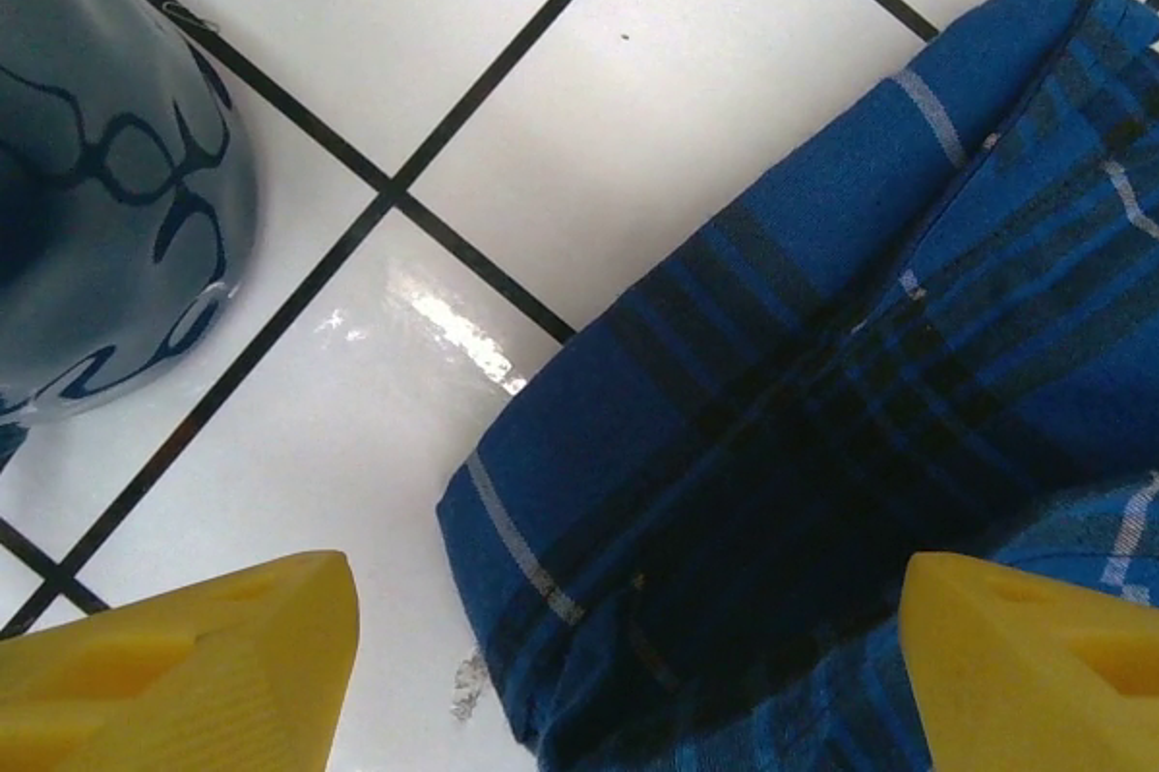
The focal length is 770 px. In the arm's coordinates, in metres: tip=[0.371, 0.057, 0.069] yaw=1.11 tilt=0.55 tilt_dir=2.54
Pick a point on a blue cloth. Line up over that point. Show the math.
Blue cloth: pixel (960, 316)
Going straight down, the gripper lands at: (605, 525)
Error right in the picture ≈ 0.068 m
Error up in the picture ≈ 0.037 m
Picture right, in the arm's axes = (cos(yaw), sin(yaw)) = (cos(1.11), sin(1.11)) = (0.445, 0.896)
Picture up, in the arm's axes = (-sin(yaw), cos(yaw)) = (-0.896, 0.445)
Move = error right * picture right + error up * picture up = 0.068 * (0.445, 0.896) + 0.037 * (-0.896, 0.445) = (-0.003, 0.077) m
Goal = tip + move = (0.371, 0.057) + (-0.003, 0.077) = (0.368, 0.134) m
Length of the move = sqrt((-0.003)^2 + 0.077^2) = 0.077 m
Already lined up (within 0.02 m)? 0.077 >= 0.02, so no
